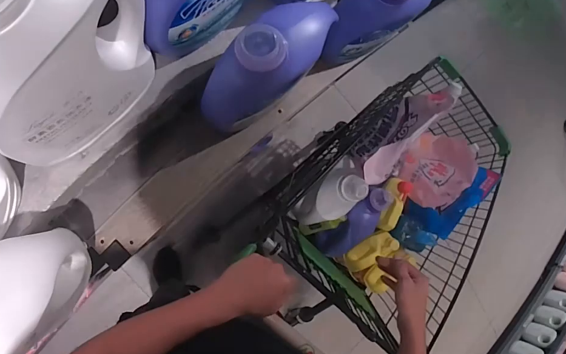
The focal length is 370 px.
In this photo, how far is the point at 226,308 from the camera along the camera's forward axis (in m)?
0.446

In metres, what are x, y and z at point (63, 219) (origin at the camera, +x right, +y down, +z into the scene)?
(-0.361, 0.054, 0.539)

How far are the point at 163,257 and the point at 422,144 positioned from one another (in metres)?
1.014

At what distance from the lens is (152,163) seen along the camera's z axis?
60.6 centimetres

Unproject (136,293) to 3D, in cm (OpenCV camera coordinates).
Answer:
(-55.1, 42.3, 127.9)

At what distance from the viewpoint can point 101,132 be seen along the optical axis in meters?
0.465

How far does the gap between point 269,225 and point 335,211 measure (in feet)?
1.845

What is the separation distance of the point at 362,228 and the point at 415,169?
0.799 ft

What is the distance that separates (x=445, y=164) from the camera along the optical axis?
40.25 inches

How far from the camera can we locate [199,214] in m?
1.434

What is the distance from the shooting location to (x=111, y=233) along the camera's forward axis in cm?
56.7

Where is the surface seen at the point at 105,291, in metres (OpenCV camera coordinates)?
(-0.662, 0.404, 1.232)

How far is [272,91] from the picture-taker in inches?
18.85

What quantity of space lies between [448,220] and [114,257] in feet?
2.769

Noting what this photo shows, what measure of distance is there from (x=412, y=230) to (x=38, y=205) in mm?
919

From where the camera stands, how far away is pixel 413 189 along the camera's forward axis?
3.150 feet

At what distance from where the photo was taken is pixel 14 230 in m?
0.431
